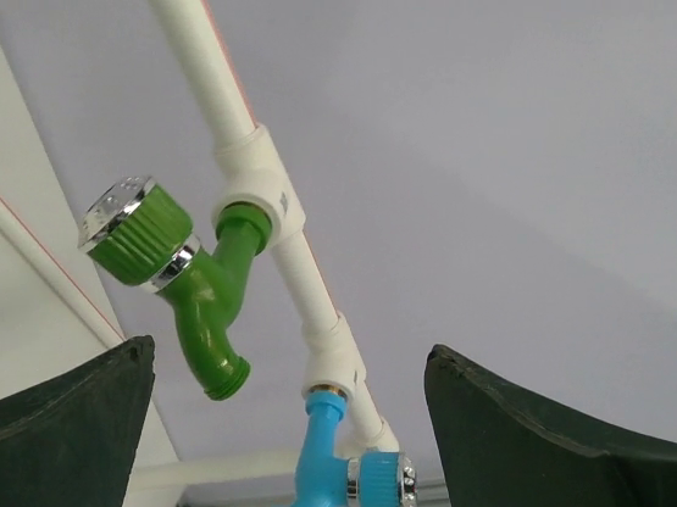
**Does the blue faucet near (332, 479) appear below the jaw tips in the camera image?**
Yes.

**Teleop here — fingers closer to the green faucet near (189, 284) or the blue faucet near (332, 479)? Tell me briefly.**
My pick is the green faucet.

